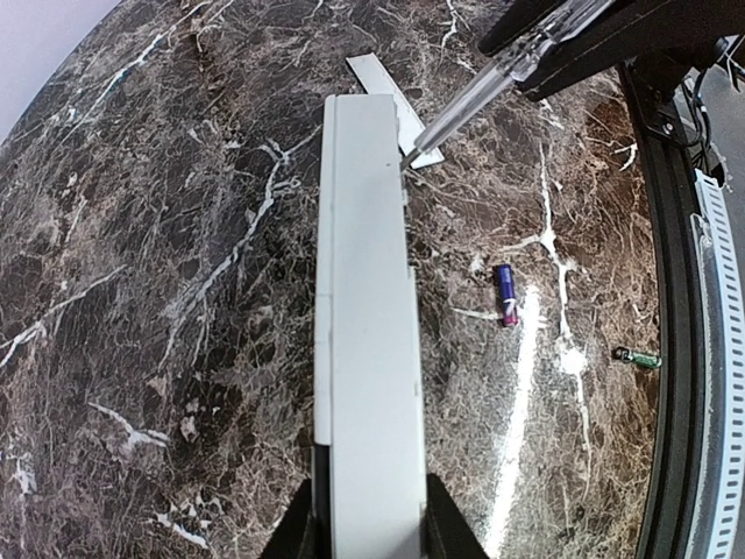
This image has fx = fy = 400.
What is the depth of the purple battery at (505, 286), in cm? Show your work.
Actual span ≈ 4.4 cm
Edge pixels: (501, 264), (512, 325)
Span in the image = sqrt((512 - 501)^2 + (325 - 264)^2) = 62 px
Distance from the camera = focal length * actual span / span in the image = 400 * 4.4 / 62 = 28.4 cm
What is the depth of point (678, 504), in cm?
20.9
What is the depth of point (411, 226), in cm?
28.6
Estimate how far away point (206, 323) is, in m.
0.255
